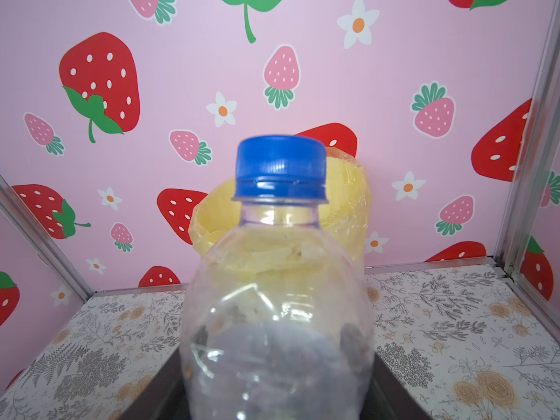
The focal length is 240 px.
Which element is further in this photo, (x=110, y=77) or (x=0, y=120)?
(x=0, y=120)

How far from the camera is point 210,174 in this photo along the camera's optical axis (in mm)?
544

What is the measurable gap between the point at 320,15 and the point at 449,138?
314 mm

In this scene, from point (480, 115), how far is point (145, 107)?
646mm

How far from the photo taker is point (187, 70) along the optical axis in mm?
440

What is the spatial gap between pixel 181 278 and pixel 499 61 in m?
0.855

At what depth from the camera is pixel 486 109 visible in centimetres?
42.1

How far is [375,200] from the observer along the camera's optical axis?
20.85 inches

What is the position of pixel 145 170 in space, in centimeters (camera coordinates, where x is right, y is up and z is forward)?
(-32.6, 8.9, 55.7)

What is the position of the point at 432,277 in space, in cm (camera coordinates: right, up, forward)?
(33.6, -13.9, 53.2)

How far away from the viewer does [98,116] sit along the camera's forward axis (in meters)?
0.503

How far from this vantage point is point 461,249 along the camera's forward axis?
0.565 metres

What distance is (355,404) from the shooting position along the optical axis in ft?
0.221

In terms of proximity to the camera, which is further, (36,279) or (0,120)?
(36,279)

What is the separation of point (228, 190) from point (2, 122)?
577mm

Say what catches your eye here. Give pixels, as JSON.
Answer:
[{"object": "blue cap", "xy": [281, 168]}]

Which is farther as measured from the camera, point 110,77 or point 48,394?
point 48,394

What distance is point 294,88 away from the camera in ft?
1.429
